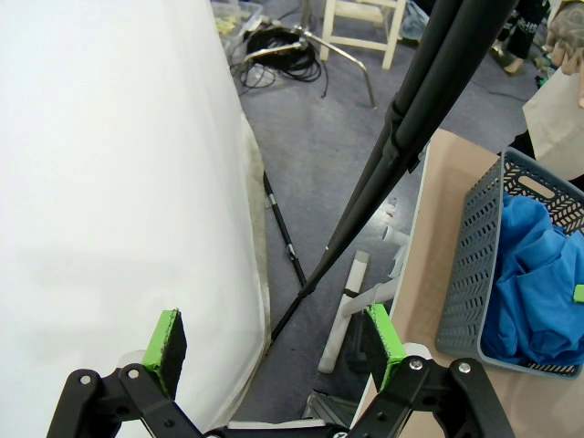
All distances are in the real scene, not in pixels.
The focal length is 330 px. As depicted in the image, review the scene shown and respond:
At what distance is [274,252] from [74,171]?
111.8 cm

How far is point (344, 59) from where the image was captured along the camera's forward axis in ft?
5.610

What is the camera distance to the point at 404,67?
5.646 ft

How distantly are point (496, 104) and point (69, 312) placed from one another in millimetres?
2270

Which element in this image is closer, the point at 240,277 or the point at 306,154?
the point at 240,277

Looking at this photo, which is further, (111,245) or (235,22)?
(235,22)

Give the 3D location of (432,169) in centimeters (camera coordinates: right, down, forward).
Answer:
(24.5, -9.4, 51.8)

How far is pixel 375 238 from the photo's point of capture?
4.619ft

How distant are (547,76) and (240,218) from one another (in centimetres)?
269.1

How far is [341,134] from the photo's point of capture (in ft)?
5.076

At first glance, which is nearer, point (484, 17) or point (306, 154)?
point (484, 17)

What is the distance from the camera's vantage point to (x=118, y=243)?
1.101 feet

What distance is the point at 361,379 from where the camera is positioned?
122.1cm

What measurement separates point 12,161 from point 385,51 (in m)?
1.873

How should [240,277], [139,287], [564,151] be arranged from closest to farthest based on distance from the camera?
1. [139,287]
2. [564,151]
3. [240,277]

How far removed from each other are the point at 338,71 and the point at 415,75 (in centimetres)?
167.1

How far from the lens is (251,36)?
1.681 m

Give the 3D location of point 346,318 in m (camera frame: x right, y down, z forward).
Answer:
(0.236, 0.372, 1.263)

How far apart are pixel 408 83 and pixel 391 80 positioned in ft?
5.612

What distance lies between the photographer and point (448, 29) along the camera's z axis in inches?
5.79

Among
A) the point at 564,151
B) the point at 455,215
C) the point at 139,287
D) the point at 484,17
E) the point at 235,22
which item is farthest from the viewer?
the point at 235,22

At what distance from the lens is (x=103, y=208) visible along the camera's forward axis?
312 millimetres

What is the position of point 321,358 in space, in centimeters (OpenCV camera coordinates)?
(13.7, 52.2, 122.4)
